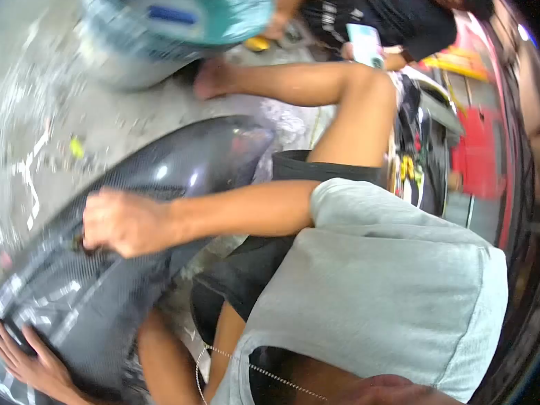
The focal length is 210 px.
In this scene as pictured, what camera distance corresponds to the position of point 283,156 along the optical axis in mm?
489

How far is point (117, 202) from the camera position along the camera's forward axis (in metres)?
0.195

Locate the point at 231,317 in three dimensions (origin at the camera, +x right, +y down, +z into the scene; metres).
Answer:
(-0.063, 0.200, 0.329)

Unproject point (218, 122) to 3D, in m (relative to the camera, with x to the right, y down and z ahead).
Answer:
(-0.116, -0.184, 0.456)

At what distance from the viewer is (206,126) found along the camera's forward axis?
42.8cm

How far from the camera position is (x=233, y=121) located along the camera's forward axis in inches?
19.63

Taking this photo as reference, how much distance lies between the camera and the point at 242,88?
0.474 metres

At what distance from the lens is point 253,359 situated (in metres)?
0.186

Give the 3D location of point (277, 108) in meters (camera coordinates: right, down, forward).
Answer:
(0.035, -0.359, 0.762)

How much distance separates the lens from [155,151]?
318 millimetres

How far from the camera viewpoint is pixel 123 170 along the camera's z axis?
274 mm

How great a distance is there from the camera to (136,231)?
0.202 meters

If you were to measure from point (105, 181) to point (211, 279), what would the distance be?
27.0 centimetres

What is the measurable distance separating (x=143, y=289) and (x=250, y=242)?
0.250 meters
